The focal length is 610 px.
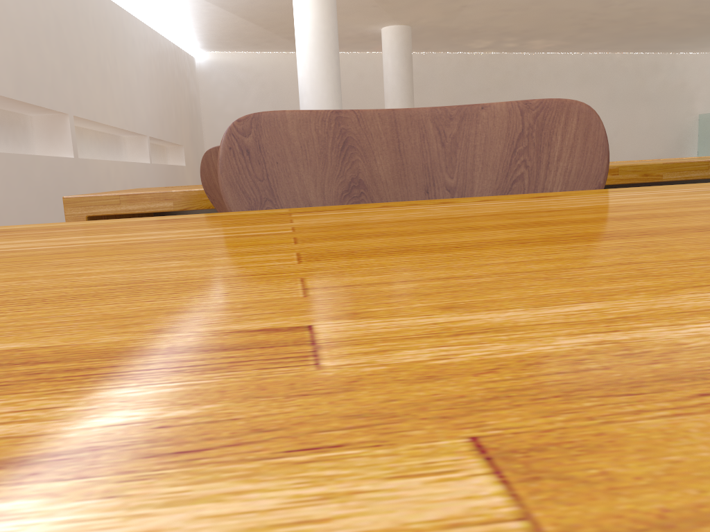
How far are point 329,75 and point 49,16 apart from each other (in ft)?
9.64

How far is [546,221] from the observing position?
0.26 meters

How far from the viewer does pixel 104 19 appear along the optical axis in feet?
15.3

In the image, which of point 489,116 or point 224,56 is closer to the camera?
point 489,116

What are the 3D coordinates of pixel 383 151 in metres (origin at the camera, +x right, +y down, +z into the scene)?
(0.03, -0.11, 0.61)

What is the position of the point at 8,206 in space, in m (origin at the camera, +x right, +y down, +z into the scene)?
(-1.58, -0.27, 2.81)

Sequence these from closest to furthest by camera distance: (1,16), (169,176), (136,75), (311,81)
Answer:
(1,16)
(136,75)
(311,81)
(169,176)

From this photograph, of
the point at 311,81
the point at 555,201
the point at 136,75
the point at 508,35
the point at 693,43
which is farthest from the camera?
the point at 693,43

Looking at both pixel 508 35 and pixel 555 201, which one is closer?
pixel 555 201

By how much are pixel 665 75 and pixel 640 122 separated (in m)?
0.93

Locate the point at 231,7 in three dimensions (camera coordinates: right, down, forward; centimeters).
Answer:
(-147, -310, 736)

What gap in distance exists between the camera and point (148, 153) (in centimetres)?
589

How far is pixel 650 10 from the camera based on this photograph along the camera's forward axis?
27.2 feet

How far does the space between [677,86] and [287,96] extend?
6933 mm

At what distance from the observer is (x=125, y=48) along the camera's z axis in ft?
17.2

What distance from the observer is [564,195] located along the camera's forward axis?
42 centimetres

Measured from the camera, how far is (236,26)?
8311 mm

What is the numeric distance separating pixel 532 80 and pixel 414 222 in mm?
11284

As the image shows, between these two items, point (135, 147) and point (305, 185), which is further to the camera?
point (135, 147)

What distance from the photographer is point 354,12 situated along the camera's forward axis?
7.91 metres

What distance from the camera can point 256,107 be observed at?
10.2m

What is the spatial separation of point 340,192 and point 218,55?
33.6 ft

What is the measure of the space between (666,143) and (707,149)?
0.68 metres
